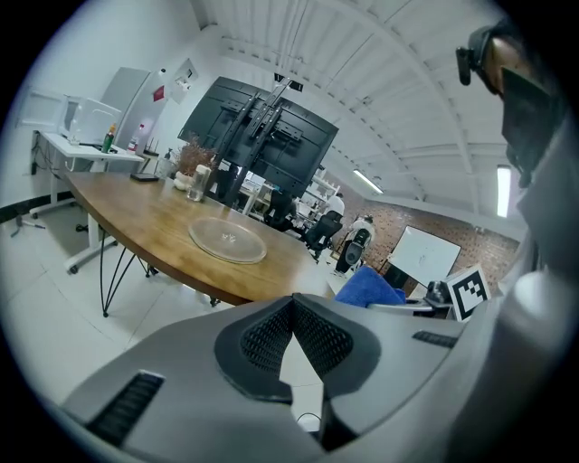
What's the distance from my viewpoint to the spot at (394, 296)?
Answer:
18.2 cm
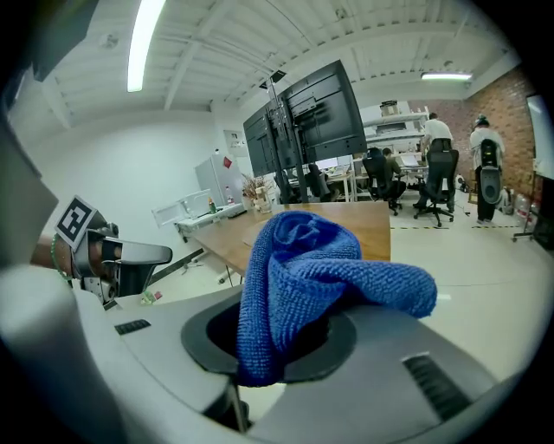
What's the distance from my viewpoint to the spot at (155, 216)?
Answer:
126.2 cm
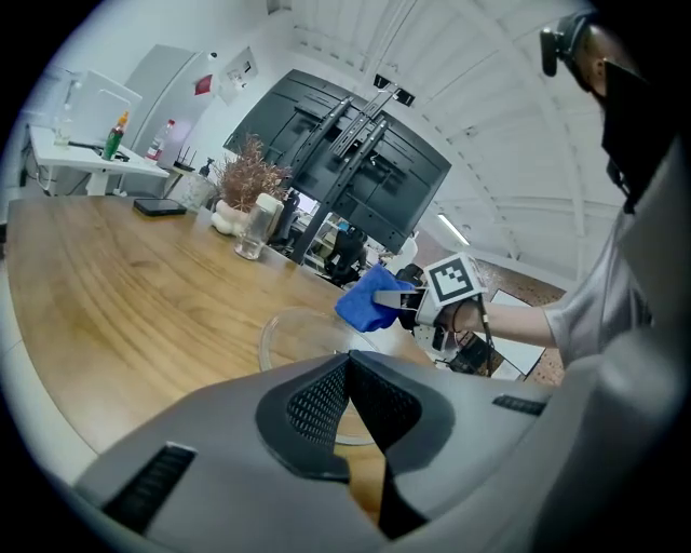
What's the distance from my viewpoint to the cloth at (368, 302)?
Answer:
33.0 cm
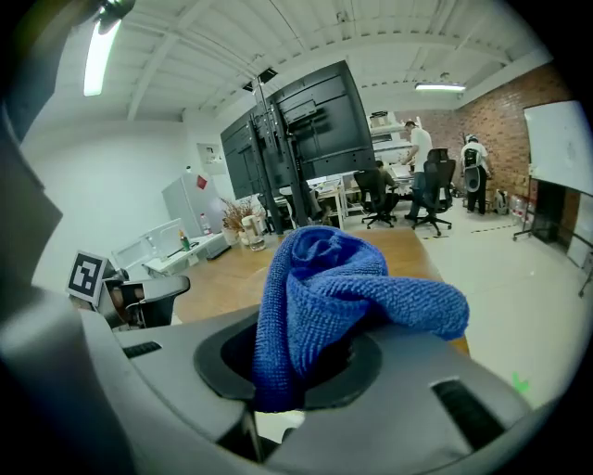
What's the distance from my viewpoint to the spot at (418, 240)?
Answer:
36.7 cm
